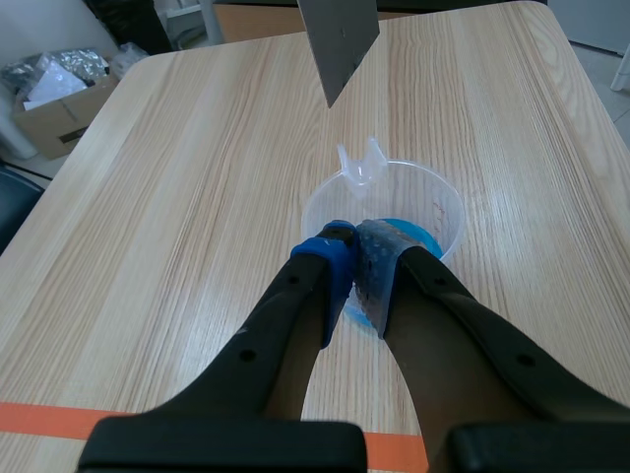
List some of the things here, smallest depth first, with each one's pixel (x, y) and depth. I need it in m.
- blue object: [342, 258], 0.110 m
- grey metal plate: [341, 33], 0.137 m
- clear plastic cup: [415, 199], 0.256 m
- blue object: [415, 232], 0.267 m
- blue object: [19, 195], 0.434 m
- cardboard box: [54, 128], 1.718 m
- clear plastic bag: [130, 53], 1.851 m

